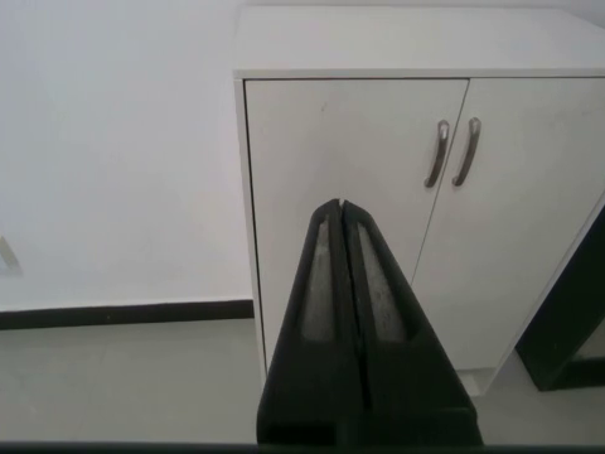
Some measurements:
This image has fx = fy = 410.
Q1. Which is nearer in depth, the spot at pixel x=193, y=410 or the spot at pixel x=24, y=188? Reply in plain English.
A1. I'd say the spot at pixel x=24, y=188.

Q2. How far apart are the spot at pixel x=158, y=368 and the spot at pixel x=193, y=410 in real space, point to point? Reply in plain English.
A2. approx 145mm

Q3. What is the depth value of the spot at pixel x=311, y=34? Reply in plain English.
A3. 512mm or so.

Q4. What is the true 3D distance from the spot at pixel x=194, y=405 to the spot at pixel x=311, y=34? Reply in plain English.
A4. roughly 833mm

